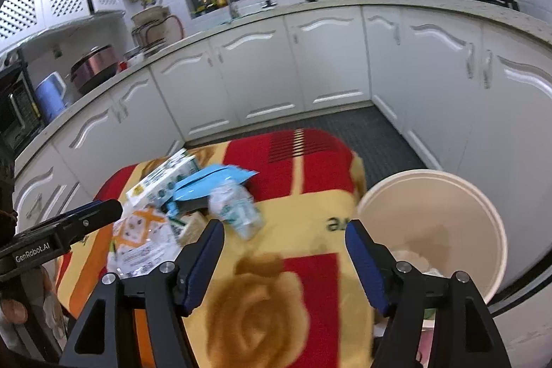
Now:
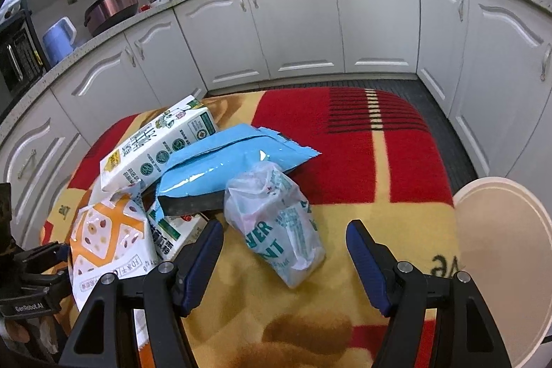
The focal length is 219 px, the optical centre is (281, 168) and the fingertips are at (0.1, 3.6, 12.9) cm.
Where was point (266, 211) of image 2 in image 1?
[228, 200]
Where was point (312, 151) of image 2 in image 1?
[255, 172]
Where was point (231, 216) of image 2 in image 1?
[212, 206]
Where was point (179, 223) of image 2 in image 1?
[185, 217]
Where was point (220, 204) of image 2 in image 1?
[206, 204]
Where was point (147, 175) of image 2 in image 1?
[162, 197]
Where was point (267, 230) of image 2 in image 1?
[229, 208]
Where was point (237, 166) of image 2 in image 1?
[213, 183]
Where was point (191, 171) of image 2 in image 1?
[189, 188]
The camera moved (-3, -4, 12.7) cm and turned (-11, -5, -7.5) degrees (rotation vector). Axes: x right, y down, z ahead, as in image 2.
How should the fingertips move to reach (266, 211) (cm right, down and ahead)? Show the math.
In image 1: (228, 200)
Lens distortion: small
Corrected for the turn = (228, 200) rotated by (11, 5, 7.5) degrees = (247, 152)
Shift in y = 152 - 211 = -59 px
Pixels from centre = 152 - 168 = -16 px
Depth = (focal length × move down - pixels from centre × move ahead) / shift = (219 × (-4) - (-16) × 12.7) / (-59) = (-876 - (-203.2)) / (-59) = -672.8 / (-59) = 11.4 cm
Right of the camera = (x - centre x) × depth / focal length = (266 - 281) × 11.4 / 219 = -0.8 cm
Down from the camera = (y - centre y) × depth / focal length = (211 - 168) × 11.4 / 219 = 2.2 cm
Offset = (right, down, depth) - fingertips = (-0.8, 2.2, 11.4) - (0.1, 3.6, 12.9) = (-0.9, -1.4, -1.5) cm
Between the fingers? maybe
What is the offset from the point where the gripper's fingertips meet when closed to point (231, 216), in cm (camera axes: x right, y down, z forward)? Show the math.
In image 1: (212, 206)
Lens distortion: small
Corrected for the turn = (212, 206) rotated by (11, 5, 7.5) degrees = (232, 156)
Shift in y = 156 - 216 = -60 px
Pixels from centre = 156 - 168 = -12 px
Depth = (focal length × move down - pixels from centre × move ahead) / shift = (219 × (-4) - (-12) × 12.7) / (-60) = (-876 - (-152.4)) / (-60) = -723.6 / (-60) = 12.1 cm
Right of the camera ≈ -2.9 cm
Down from the camera ≈ 2.8 cm
Offset = (right, down, depth) - fingertips = (-2.9, 2.8, 12.1) - (0.1, 3.6, 12.9) = (-3.0, -0.8, -0.8) cm
Between the fingers? maybe
